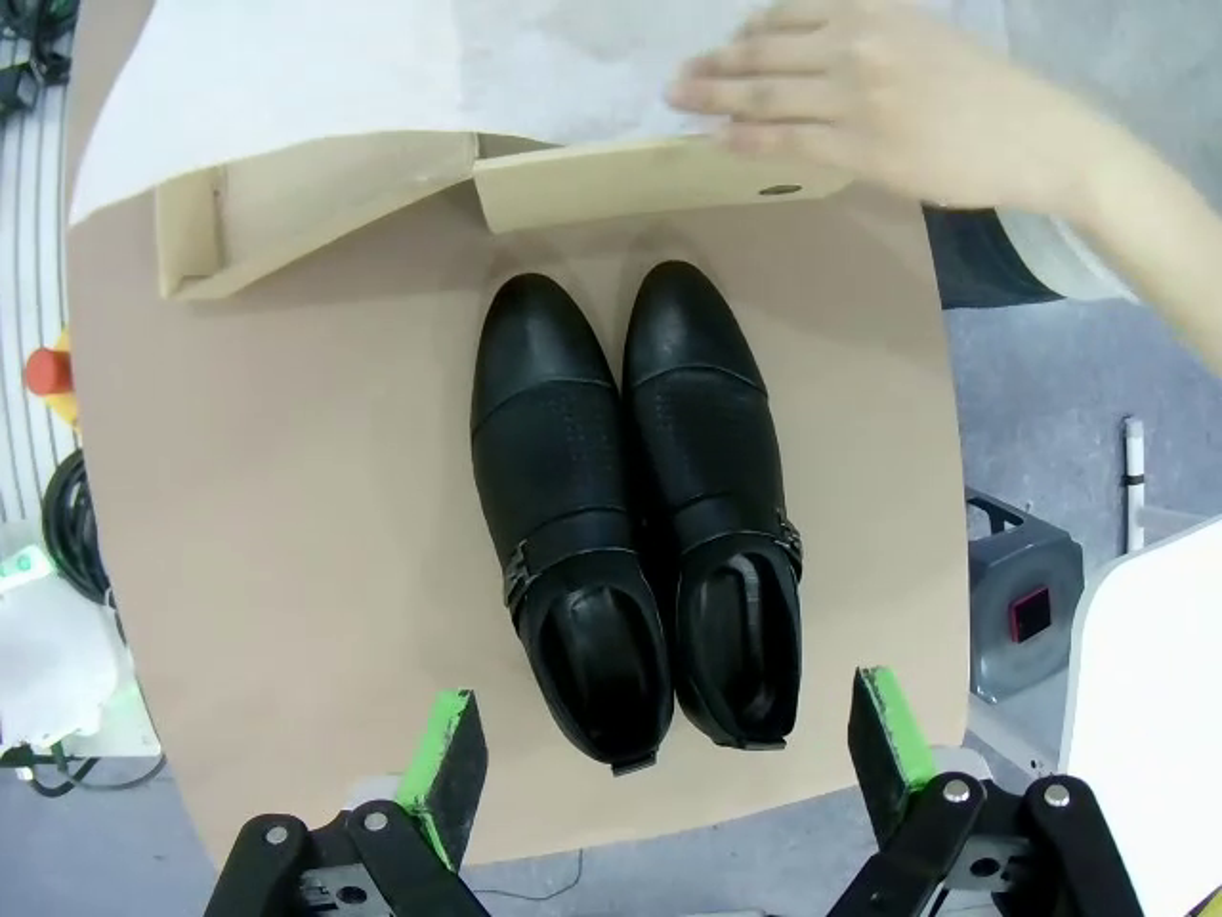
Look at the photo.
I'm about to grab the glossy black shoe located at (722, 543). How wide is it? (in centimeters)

Around 6.9cm across.

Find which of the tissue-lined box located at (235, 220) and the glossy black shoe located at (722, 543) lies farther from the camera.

That's the tissue-lined box.

